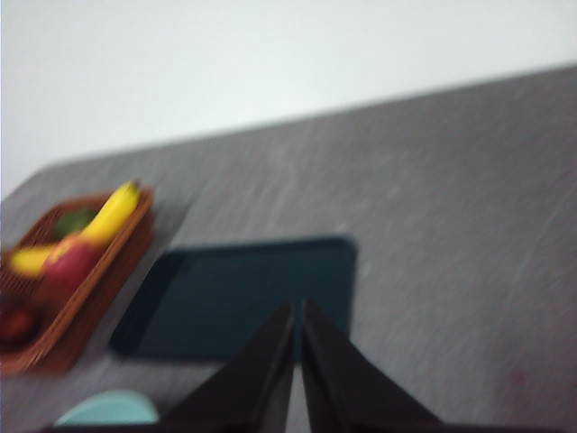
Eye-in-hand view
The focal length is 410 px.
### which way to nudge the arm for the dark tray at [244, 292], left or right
Left, no doubt.

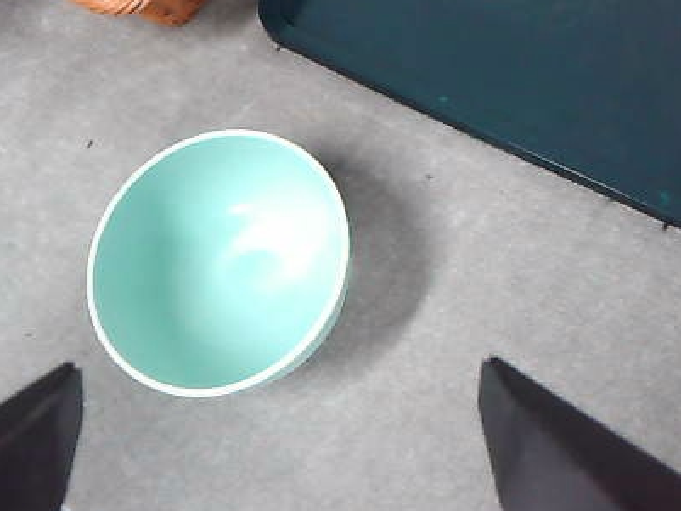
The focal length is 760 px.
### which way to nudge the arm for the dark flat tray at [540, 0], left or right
Right, no doubt.

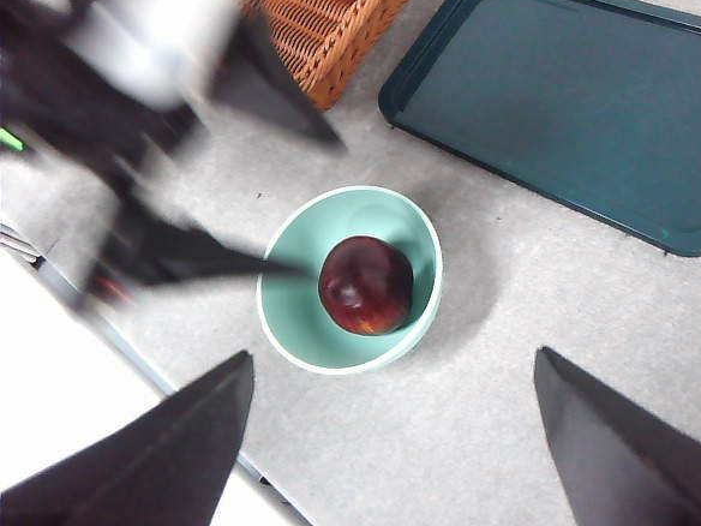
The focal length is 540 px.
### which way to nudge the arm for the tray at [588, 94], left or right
Right, no doubt.

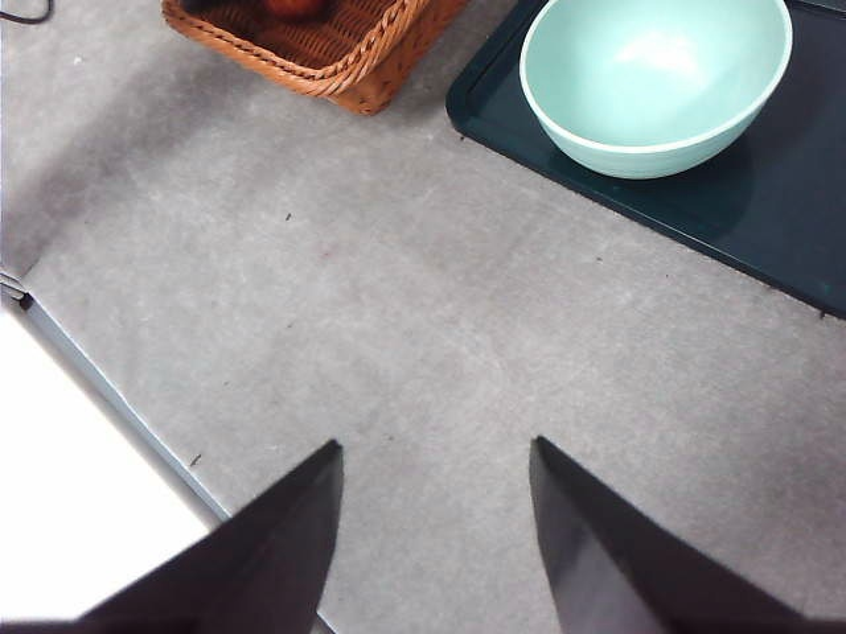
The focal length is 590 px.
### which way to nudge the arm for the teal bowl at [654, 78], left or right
Right, no doubt.

